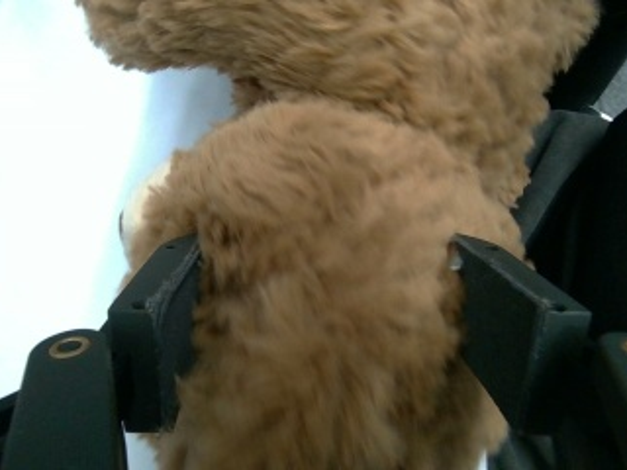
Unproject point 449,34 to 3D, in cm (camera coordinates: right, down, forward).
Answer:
(4.3, -6.4, 13.9)

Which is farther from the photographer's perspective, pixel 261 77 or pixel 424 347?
pixel 261 77

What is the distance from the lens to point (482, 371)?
8.6 centimetres

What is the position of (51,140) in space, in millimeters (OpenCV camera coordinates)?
(-150, -54, 233)

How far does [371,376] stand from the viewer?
0.281ft

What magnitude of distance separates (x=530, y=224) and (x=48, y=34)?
35.7 centimetres

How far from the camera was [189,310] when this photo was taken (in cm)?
8.6

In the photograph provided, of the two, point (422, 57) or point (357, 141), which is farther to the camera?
point (422, 57)

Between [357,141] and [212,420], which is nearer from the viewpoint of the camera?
[212,420]

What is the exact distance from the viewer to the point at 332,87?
0.421 feet

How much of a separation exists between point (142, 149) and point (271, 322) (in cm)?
18.2

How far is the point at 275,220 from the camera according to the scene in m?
0.094

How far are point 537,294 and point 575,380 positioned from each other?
15mm

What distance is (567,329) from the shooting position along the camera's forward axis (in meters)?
0.070

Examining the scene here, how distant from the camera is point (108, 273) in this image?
209 millimetres

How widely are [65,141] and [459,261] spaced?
0.229 metres

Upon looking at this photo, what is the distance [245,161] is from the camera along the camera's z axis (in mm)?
102

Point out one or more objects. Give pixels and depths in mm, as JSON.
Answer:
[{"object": "bear", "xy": [334, 243], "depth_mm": 92}]
